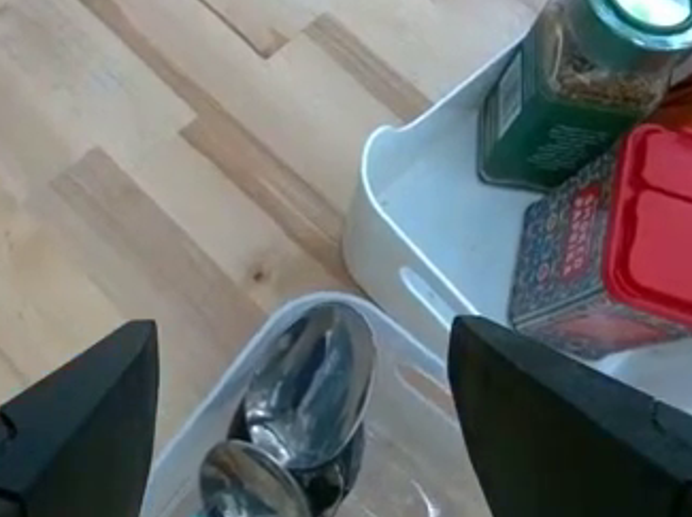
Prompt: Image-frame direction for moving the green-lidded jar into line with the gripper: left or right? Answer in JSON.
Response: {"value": "left"}

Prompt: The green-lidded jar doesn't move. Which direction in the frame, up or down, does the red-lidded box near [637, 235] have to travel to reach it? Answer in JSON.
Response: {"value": "up"}

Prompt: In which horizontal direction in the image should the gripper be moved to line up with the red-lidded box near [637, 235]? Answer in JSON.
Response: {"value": "right"}

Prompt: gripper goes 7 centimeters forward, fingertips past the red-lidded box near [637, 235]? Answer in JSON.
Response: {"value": false}

